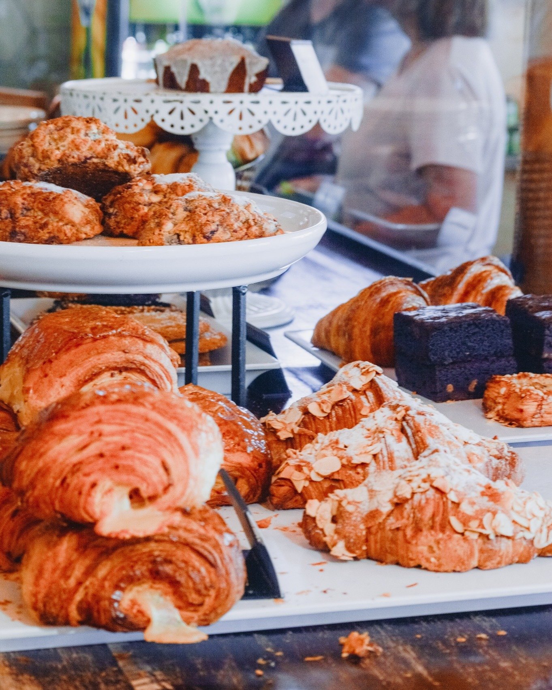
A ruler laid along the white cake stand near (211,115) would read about 30.3cm.
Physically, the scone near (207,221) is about 9.3cm in length.
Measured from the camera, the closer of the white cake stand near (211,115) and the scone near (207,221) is the scone.
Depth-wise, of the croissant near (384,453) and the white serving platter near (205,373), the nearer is the croissant.
